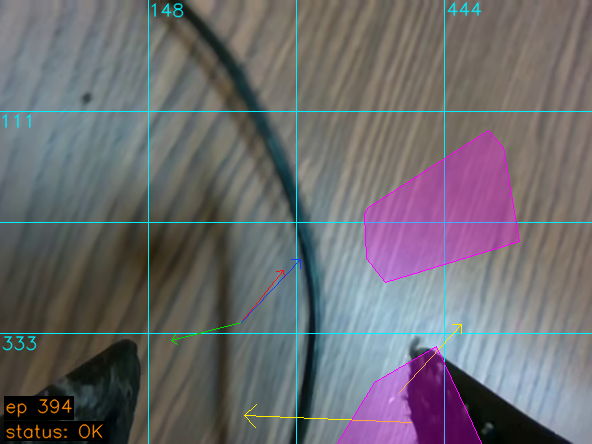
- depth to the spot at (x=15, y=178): 0.126 metres
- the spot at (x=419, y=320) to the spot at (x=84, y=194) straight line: 0.146 metres
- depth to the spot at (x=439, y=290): 0.183 metres
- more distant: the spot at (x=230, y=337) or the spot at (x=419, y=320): the spot at (x=419, y=320)
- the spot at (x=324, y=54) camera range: 0.157 metres
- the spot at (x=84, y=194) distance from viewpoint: 0.133 metres
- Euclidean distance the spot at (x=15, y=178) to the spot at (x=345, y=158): 0.118 metres
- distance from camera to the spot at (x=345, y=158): 0.163 metres
